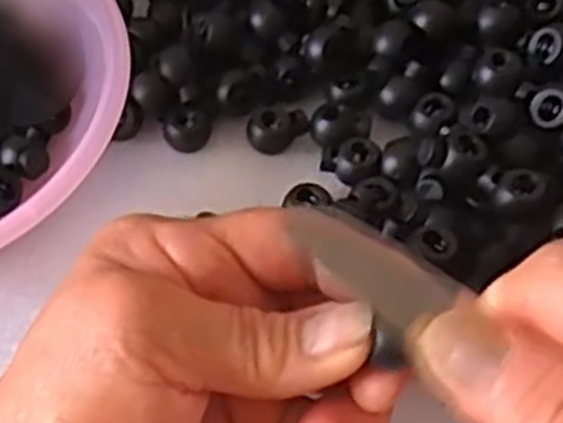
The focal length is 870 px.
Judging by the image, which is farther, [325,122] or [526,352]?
[325,122]

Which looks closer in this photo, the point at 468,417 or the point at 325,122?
the point at 468,417

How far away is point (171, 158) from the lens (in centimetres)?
33.5

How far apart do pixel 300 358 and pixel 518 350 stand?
1.95 inches

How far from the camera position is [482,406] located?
198 mm

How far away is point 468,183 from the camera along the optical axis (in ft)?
1.005

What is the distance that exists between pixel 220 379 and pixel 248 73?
15.8cm

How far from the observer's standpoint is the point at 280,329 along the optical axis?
21.6cm

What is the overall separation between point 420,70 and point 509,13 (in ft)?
0.128

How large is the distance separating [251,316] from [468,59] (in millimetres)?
173

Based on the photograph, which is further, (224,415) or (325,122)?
(325,122)

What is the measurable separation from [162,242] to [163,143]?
0.390 ft

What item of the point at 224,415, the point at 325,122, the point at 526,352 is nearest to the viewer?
the point at 526,352

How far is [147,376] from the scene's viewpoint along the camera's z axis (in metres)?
0.198

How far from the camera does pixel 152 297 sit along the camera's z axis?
20.4 cm

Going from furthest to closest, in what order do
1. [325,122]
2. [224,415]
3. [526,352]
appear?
[325,122], [224,415], [526,352]

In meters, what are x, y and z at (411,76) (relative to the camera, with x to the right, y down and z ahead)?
(0.048, -0.050, 0.339)

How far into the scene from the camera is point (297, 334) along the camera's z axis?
0.707 feet

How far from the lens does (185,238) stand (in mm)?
226

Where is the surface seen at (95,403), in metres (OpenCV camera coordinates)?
(-0.043, 0.044, 0.196)

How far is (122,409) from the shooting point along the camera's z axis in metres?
0.196

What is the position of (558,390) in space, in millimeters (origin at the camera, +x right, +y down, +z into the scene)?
(58, 38, 190)

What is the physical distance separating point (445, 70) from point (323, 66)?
0.150 feet
